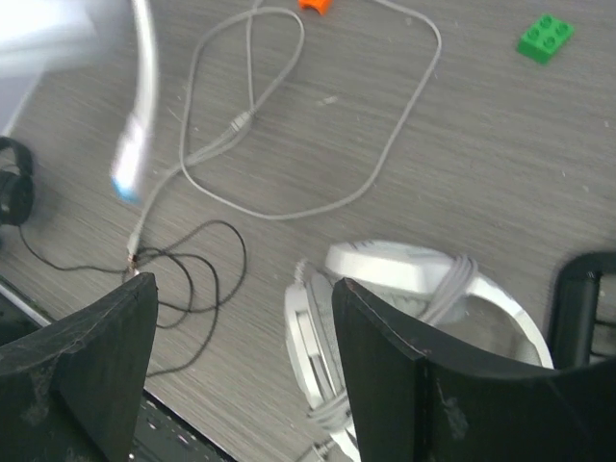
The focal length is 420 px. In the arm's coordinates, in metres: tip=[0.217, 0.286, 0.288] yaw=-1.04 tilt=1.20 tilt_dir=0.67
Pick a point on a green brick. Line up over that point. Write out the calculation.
Green brick: at (550, 33)
Spot straight below the gripper: (343, 337)
Error right in the image ≈ 0.212 m
Error up in the image ≈ 0.269 m
Image right, in the arm's axes = (cos(yaw), sin(yaw)) = (cos(-1.04), sin(-1.04)) = (0.506, -0.862)
Image up, in the arm's axes = (-sin(yaw), cos(yaw)) = (0.862, 0.506)
Move = error right * image right + error up * image up = 0.212 * (0.506, -0.862) + 0.269 * (0.862, 0.506) = (0.339, -0.047) m
Goal = tip + move = (0.217, 0.286) + (0.339, -0.047) = (0.556, 0.239) m
Length of the move = sqrt(0.339^2 + (-0.047)^2) = 0.342 m
Lined up already (within 0.02 m)? 0.342 >= 0.02, so no
